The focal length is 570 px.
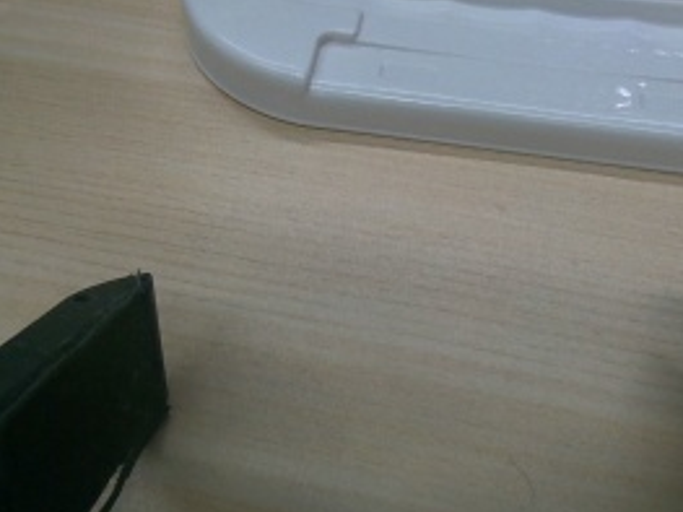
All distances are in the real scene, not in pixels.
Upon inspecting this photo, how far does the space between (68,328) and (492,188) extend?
0.265ft

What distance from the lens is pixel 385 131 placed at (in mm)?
118

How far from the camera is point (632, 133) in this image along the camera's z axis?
0.349ft

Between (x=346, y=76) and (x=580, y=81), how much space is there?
47mm

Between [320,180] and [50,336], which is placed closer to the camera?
[50,336]

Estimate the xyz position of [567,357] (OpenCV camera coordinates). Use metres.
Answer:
(0.040, 0.018, 0.097)

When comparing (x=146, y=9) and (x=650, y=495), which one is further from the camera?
(x=146, y=9)

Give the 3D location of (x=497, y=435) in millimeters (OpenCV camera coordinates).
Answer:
(26, 30, 92)

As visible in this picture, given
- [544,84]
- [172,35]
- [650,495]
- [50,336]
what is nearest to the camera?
[50,336]

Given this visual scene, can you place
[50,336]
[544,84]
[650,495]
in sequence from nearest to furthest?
[50,336]
[650,495]
[544,84]

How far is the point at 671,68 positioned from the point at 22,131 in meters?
0.14

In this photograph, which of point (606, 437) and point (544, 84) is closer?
point (606, 437)

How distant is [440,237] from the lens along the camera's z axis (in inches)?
4.30

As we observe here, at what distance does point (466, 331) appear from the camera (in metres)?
0.10

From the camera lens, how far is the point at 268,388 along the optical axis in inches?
3.86

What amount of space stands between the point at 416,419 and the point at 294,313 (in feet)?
0.10

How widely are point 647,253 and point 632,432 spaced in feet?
0.11

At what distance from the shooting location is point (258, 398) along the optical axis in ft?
0.32

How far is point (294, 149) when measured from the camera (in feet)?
0.40

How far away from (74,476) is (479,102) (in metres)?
0.09

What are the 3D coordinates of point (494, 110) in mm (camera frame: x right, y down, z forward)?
(30, -29, 110)

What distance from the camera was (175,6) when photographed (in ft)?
0.47

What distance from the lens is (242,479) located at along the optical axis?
0.300 ft
